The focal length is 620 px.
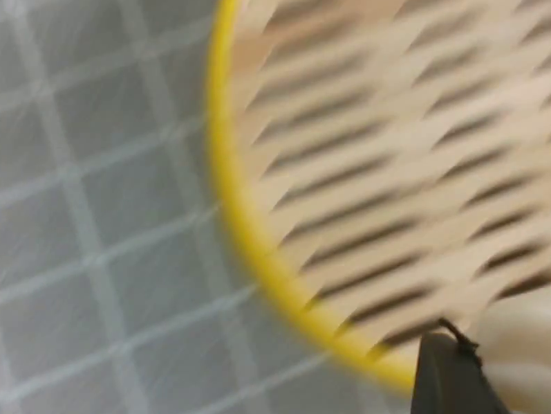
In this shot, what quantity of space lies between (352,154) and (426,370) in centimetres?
15.7

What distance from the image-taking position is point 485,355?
0.114m

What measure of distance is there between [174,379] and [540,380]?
189 mm

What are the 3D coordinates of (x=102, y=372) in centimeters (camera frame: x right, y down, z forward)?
(-7.4, 7.1, 26.6)

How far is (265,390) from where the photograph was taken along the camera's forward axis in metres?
0.271

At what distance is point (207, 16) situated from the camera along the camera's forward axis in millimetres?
292

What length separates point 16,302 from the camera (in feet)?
0.878

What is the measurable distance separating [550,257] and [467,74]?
0.083 m

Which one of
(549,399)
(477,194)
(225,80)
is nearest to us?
(549,399)

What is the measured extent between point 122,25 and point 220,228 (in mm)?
104

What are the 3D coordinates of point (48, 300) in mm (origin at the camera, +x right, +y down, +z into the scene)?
(-98, 41, 269)

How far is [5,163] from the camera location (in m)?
0.275

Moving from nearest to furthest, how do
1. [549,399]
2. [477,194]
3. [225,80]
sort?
[549,399] → [225,80] → [477,194]

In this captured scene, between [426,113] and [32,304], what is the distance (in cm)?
18.6

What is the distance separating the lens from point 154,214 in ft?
0.910

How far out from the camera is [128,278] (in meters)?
0.273

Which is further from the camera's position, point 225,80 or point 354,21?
point 354,21

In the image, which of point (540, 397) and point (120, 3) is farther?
point (120, 3)

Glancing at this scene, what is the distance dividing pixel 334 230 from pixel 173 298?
3.08 inches

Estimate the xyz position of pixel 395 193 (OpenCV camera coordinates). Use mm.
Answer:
(49, -6, 258)

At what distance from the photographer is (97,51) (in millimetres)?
285

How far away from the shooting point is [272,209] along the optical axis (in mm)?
251
